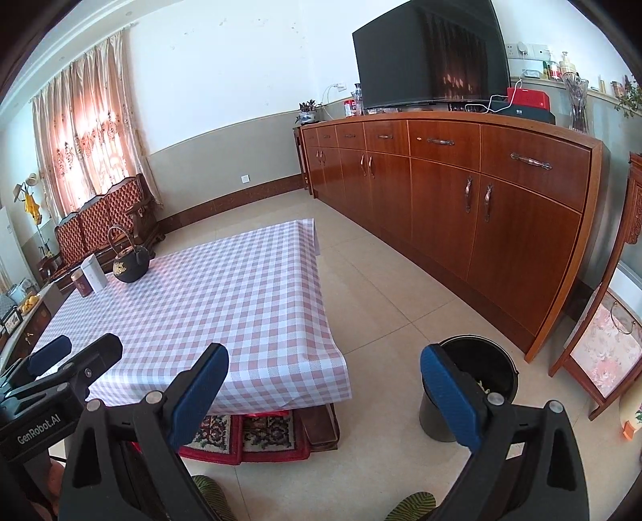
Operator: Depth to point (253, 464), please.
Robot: 54.6 centimeters
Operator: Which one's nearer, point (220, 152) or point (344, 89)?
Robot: Point (344, 89)
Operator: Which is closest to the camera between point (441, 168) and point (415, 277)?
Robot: Point (441, 168)
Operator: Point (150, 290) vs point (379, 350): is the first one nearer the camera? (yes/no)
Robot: Yes
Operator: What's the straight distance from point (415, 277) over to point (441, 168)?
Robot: 54.4 centimeters
